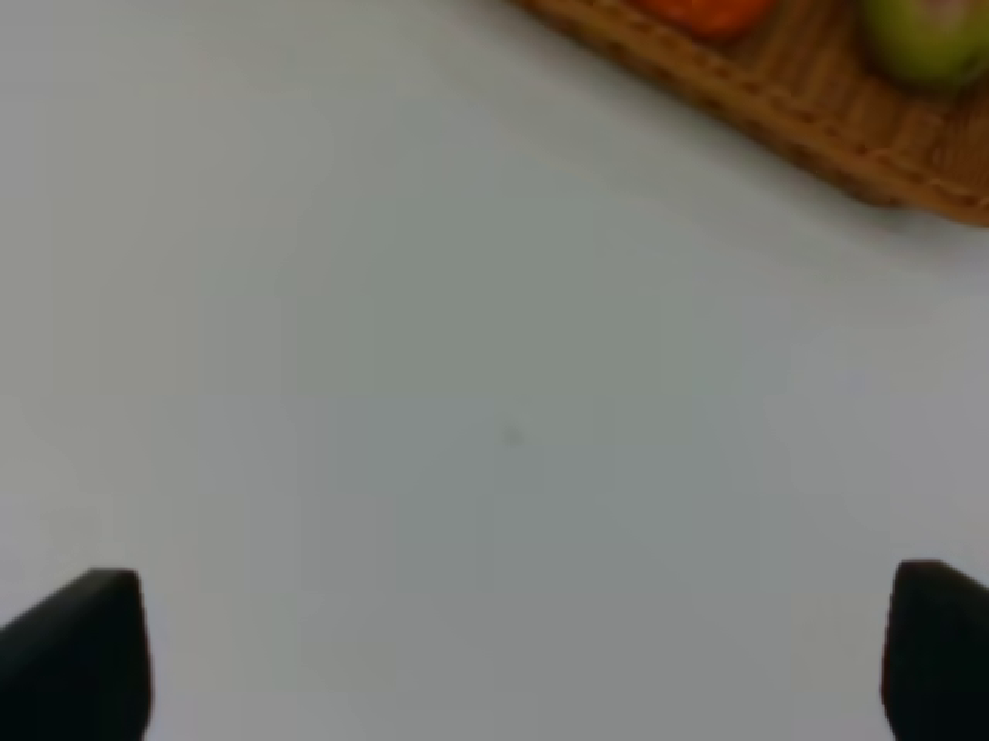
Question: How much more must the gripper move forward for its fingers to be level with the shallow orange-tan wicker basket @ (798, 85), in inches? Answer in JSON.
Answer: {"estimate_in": 15.3}

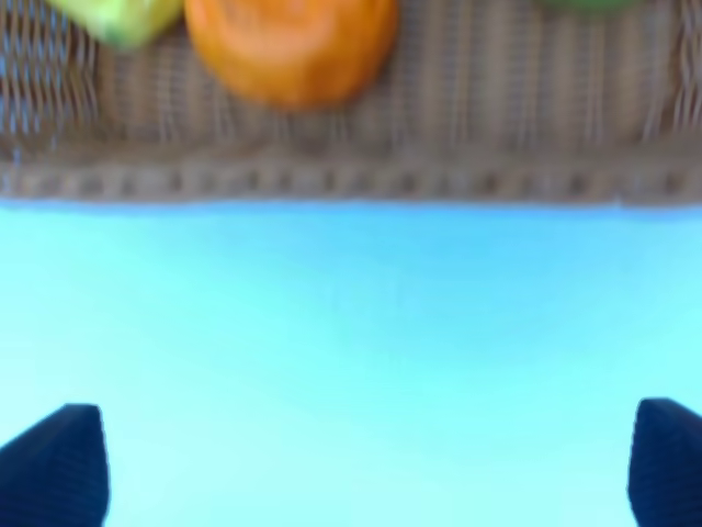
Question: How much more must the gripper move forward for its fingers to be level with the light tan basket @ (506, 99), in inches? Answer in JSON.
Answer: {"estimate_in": 6.4}

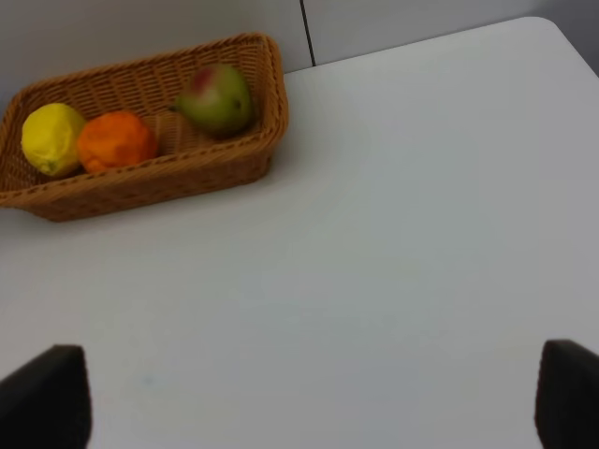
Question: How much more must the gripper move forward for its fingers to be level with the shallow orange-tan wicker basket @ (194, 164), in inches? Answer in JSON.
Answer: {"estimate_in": 14.9}

